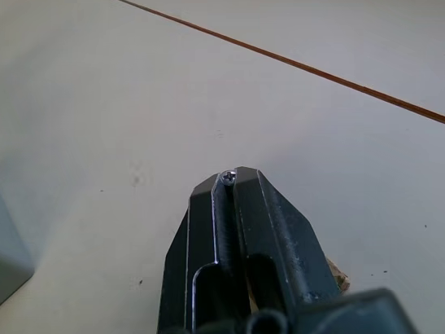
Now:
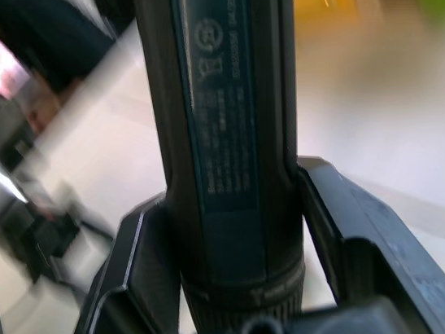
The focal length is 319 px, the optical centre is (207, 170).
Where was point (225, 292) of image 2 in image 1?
moved
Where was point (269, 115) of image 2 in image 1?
moved
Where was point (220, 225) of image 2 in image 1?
moved
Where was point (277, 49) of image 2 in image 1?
moved
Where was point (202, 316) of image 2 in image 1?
on the gripper
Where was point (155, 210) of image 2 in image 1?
on the gripper
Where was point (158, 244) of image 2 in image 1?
on the gripper
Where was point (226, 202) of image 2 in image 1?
moved
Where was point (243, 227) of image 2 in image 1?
moved
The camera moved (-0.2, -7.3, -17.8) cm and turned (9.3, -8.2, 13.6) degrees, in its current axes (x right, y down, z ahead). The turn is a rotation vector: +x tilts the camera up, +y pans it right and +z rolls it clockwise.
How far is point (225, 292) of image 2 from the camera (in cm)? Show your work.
Same point in image 1: it moved, so can't triangulate
Depth by eye ~ 8.0 cm
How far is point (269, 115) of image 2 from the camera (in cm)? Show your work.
Same point in image 1: it moved, so can't triangulate
Depth by eye ~ 6.4 cm
